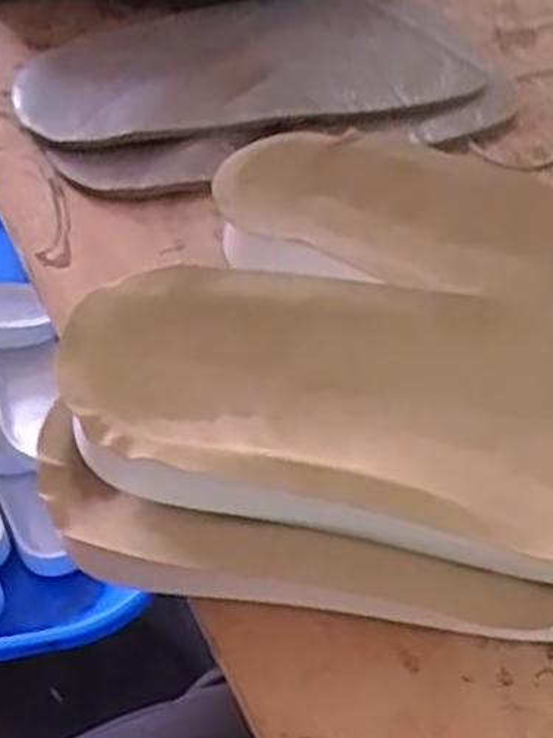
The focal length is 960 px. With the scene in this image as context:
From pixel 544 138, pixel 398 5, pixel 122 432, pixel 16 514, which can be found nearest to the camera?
pixel 122 432

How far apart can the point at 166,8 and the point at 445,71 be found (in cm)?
16.0

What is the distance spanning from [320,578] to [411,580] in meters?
0.032

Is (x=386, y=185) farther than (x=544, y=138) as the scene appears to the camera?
No

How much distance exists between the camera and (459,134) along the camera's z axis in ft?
1.747

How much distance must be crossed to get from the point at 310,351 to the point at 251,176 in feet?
0.431

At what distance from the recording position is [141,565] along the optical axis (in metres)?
0.326

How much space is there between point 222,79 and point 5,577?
1.833 feet

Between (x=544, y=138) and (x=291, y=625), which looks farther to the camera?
(x=544, y=138)

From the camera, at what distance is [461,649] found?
35.2cm

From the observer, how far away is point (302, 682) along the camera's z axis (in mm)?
337

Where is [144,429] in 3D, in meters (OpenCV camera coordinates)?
(-0.045, 0.020, 0.321)

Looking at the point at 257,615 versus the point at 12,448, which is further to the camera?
the point at 12,448

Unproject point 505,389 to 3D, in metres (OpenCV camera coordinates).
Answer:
(0.085, 0.009, 0.368)

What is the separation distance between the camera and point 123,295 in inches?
13.74

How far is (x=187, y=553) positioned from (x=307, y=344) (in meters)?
0.091

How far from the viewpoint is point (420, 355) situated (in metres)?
0.367

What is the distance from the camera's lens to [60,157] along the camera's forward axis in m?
0.492

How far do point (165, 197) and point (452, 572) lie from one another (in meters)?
0.246

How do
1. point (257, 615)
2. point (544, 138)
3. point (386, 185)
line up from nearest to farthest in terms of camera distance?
point (257, 615), point (386, 185), point (544, 138)

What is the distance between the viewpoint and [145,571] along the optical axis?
329mm

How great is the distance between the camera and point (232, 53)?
21.49 inches

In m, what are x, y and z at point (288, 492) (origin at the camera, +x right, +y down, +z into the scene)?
(0.004, 0.041, 0.316)
